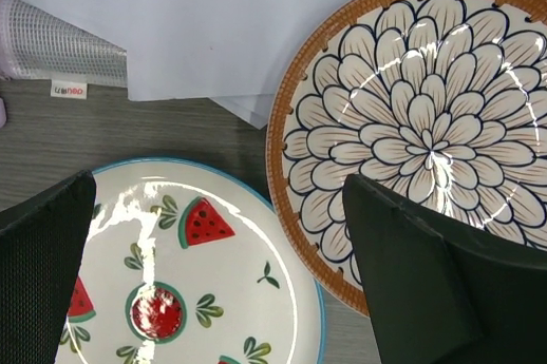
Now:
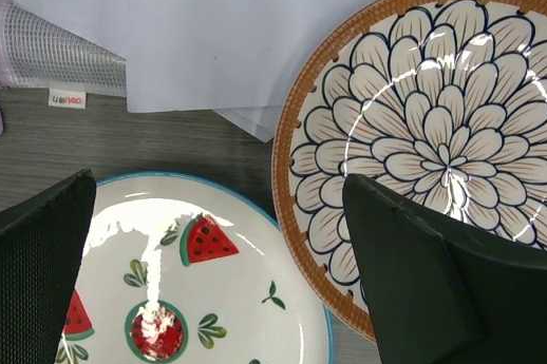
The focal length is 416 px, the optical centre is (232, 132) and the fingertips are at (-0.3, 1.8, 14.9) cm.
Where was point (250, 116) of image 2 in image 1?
[245, 104]
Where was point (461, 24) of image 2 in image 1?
[442, 17]
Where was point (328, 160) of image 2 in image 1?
[319, 145]
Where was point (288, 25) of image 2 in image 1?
[279, 18]
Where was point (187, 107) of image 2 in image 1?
[185, 95]
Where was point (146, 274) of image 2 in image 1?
[145, 258]
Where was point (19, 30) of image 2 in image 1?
[23, 23]
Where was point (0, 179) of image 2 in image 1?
[3, 168]
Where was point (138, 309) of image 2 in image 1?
[138, 291]
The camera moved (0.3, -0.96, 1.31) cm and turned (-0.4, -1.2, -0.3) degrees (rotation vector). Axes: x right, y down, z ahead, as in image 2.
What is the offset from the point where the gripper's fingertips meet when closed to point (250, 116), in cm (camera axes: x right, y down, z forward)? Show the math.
Match in image 1: (245, 104)
Lens distortion: small
Corrected for the turn = (245, 104) rotated by (0.4, 1.2, 0.3) degrees = (254, 101)
Shift in y = 101 − 116 = -15 px
Pixels from centre = 101 − 132 = -31 px
Depth = (focal length × move down − pixels from centre × move ahead) / shift = (416 × (-0.96) − (-31) × 1.31) / (-15) = (-399.36 − (-40.61)) / (-15) = -358.75 / (-15) = 23.9 cm
Right of the camera = (x − centre x) × depth / focal length = (250 − 232) × 23.9 / 416 = 1.0 cm
Down from the camera = (y − centre y) × depth / focal length = (116 − 132) × 23.9 / 416 = -0.9 cm
Offset = (right, down, depth) − fingertips = (1.0, -0.9, 23.9) − (-0.3, 1.8, 14.9) = (1.3, -2.7, 9.0) cm
Between the fingers? no
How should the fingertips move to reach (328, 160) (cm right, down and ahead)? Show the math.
Match in image 1: (319, 145)
Lens distortion: small
Corrected for the turn = (319, 145) rotated by (0.4, 1.2, 0.3) degrees = (328, 143)
Shift in y = 143 − 160 = -17 px
Pixels from centre = 143 − 132 = 11 px
Depth = (focal length × move down − pixels from centre × move ahead) / shift = (416 × (-0.96) − 11 × 1.31) / (-17) = (-399.36 − 14.41) / (-17) = -413.77 / (-17) = 24.3 cm
Right of the camera = (x − centre x) × depth / focal length = (328 − 232) × 24.3 / 416 = 5.6 cm
Down from the camera = (y − centre y) × depth / focal length = (160 − 132) × 24.3 / 416 = 1.6 cm
Offset = (right, down, depth) − fingertips = (5.6, 1.6, 24.3) − (-0.3, 1.8, 14.9) = (5.9, -0.2, 9.4) cm
Between the fingers? no
